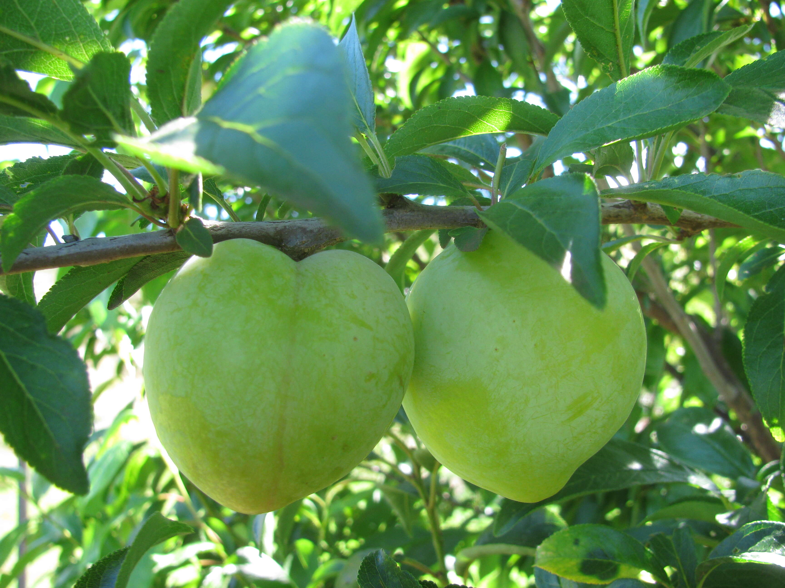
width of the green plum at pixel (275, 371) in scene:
5.2 centimetres.
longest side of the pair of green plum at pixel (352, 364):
9.7 centimetres.
